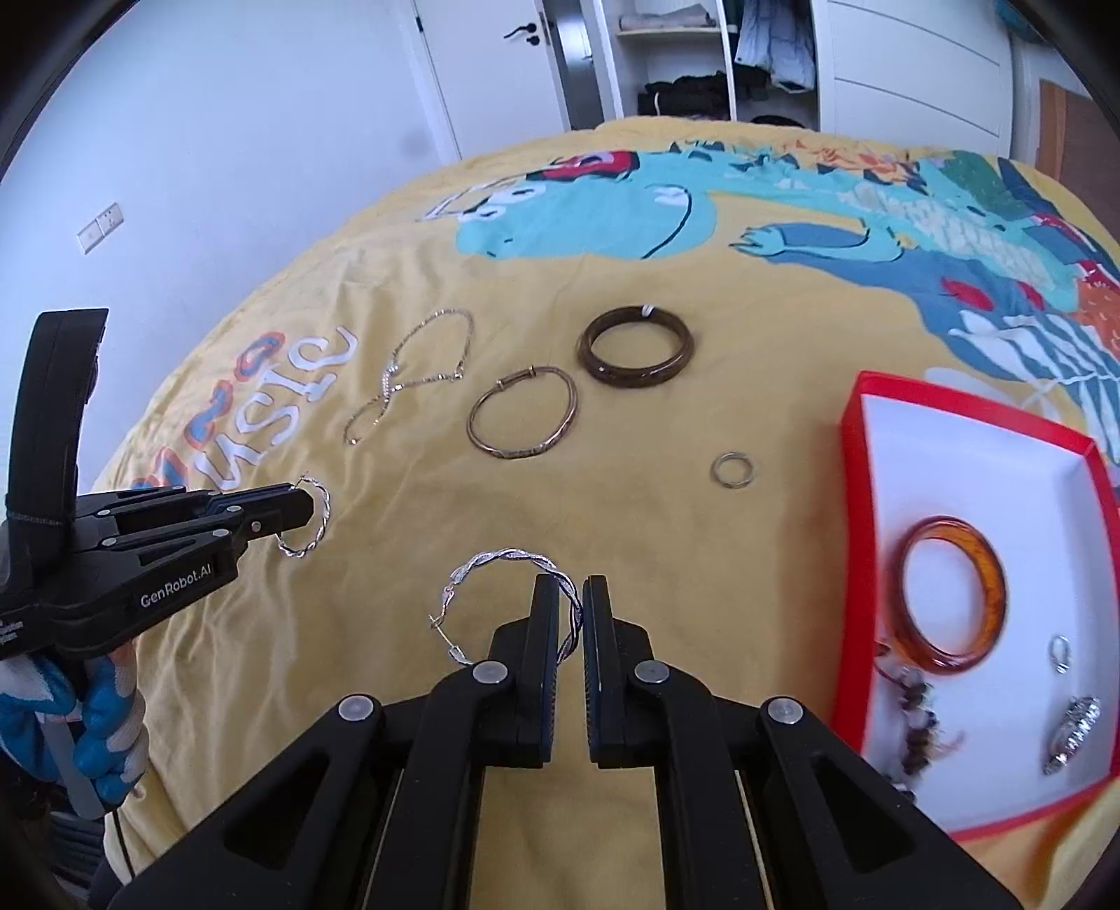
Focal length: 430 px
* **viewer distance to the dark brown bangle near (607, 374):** 26 cm
